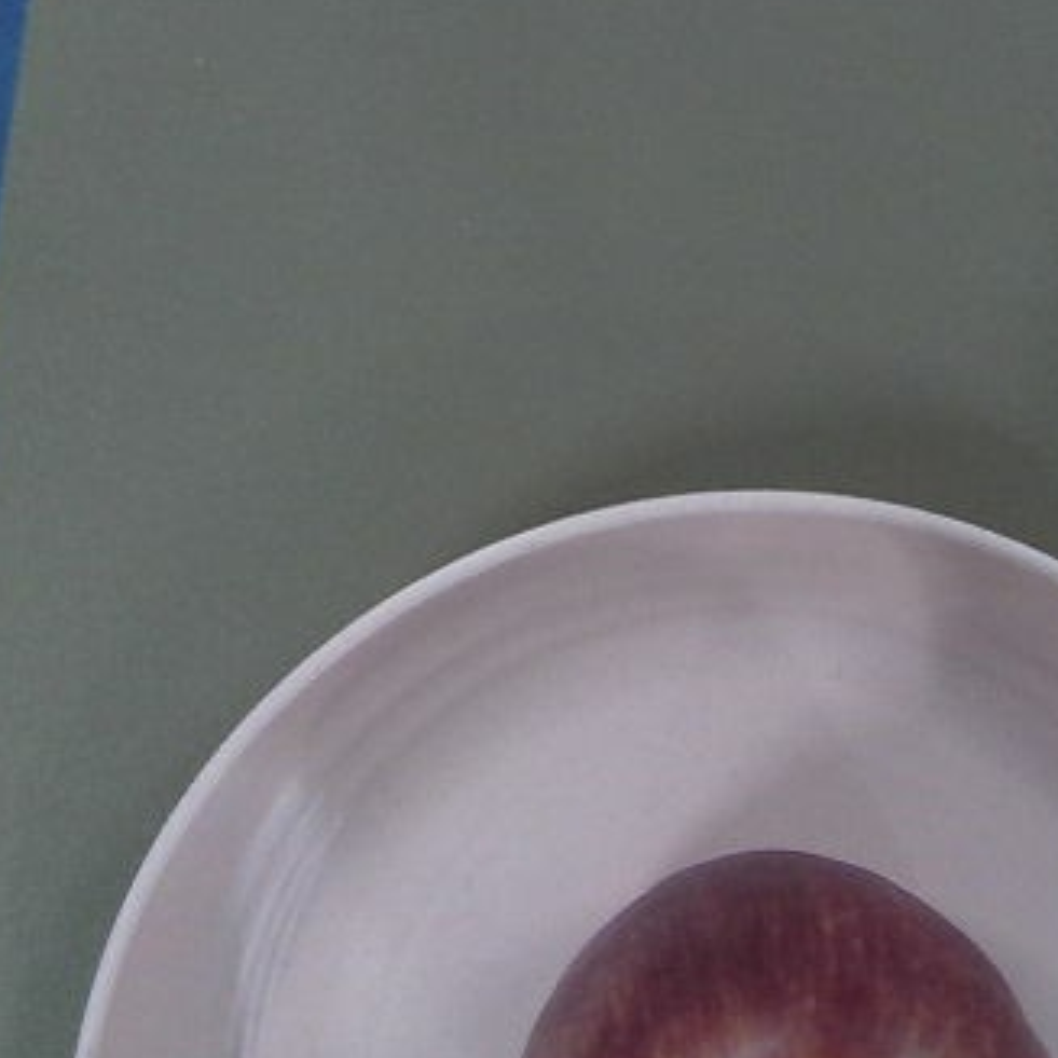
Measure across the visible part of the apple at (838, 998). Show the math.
True span ≈ 6.6 cm
Edge pixels: (554, 998), (1014, 998)
Span in the image = 1014 − 554 = 460 px
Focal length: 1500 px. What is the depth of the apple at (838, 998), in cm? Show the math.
Depth = focal length × true span / span in the image = 1500 × 6.6 / 460 = 21.5 cm
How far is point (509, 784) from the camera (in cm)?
23.9
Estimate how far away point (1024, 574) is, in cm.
22.1
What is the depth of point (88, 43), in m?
0.25
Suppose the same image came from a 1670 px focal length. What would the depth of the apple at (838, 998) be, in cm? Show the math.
Depth = focal length × true span / span in the image = 1670 × 6.6 / 460 = 24.0 cm
